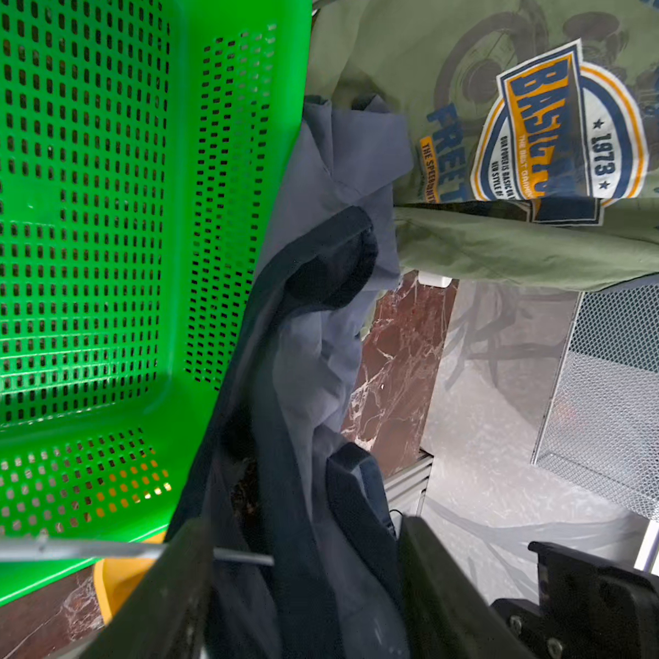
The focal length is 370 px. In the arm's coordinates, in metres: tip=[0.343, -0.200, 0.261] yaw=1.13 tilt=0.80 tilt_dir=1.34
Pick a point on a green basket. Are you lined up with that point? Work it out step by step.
Green basket: pixel (34, 158)
Where the gripper would land, going straight down: (59, 325)
Offset right in the picture ≈ 0.005 m, ignoring height (the point only appears left of the landing spot because of the viewpoint)
Offset up in the picture ≈ 0.101 m
Picture right, in the arm's axes = (cos(yaw), sin(yaw)) = (cos(1.13), sin(1.13)) = (0.427, 0.904)
Picture up, in the arm's axes = (-sin(yaw), cos(yaw)) = (-0.904, 0.427)
Move = offset right × picture right + offset up × picture up = 0.005 × (0.427, 0.904) + 0.101 × (-0.904, 0.427) = (-0.089, 0.048) m
Goal = tip + move = (0.343, -0.200) + (-0.089, 0.048) = (0.254, -0.152) m
Distance to move = √((-0.089)² + 0.048²) = 0.101 m
Lined up (within 0.02 m)? 0.101 ≥ 0.02, so no
